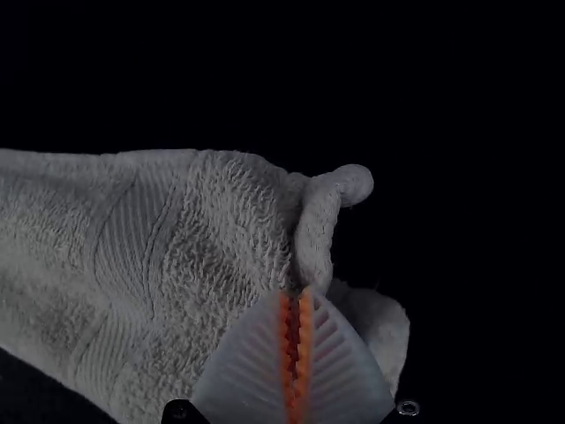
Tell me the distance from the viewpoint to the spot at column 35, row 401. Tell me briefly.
From the lens, the spot at column 35, row 401 is about 23.6 cm away.
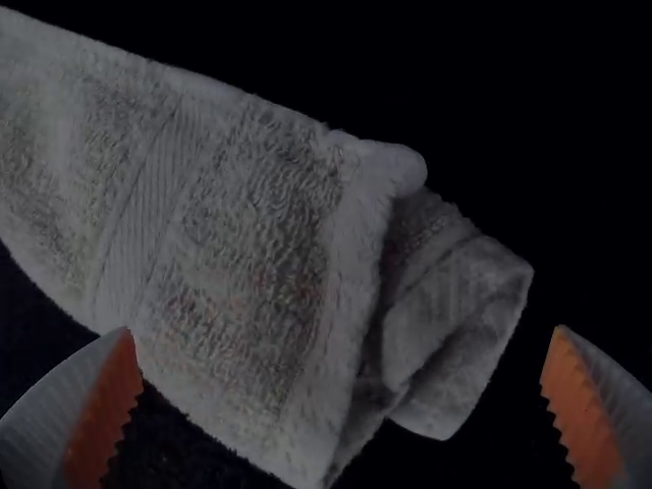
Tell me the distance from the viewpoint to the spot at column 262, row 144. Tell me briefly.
From the lens, the spot at column 262, row 144 is about 14.2 cm away.
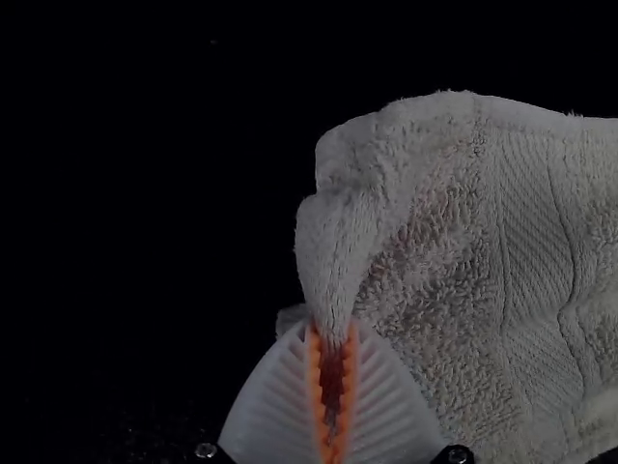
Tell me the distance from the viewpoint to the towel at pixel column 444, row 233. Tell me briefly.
From the lens, the towel at pixel column 444, row 233 is about 15.5 cm away.
